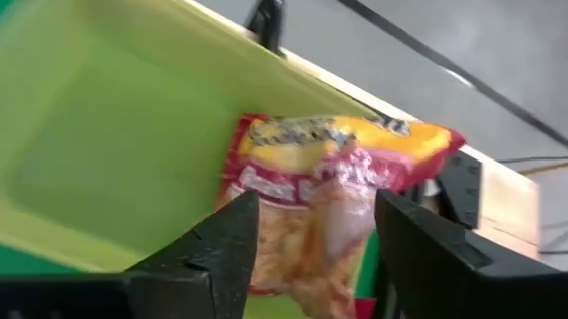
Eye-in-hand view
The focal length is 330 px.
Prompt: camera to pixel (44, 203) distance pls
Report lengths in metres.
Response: 0.181 m or so.

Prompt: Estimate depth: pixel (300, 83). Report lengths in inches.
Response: About 7.6 in from the camera.

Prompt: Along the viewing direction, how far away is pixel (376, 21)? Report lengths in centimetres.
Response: 152.8 cm.

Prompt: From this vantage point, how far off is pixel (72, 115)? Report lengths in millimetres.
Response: Estimated at 196 mm.

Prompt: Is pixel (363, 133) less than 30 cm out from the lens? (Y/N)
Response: Y

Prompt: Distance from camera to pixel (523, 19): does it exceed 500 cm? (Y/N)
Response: N

